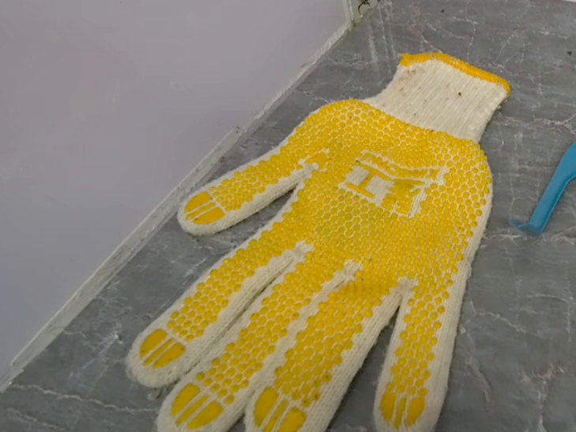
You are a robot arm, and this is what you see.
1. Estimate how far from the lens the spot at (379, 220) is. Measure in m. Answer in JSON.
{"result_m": 0.26}
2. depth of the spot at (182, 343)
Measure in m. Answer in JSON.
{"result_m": 0.25}
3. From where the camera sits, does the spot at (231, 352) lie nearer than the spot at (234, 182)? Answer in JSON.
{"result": true}
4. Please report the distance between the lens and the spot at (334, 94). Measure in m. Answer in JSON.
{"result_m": 0.36}
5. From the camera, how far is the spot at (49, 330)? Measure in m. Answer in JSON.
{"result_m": 0.33}
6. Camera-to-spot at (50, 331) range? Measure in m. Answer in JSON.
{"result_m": 0.33}
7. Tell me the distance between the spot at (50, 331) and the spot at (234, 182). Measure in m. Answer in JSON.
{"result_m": 0.11}
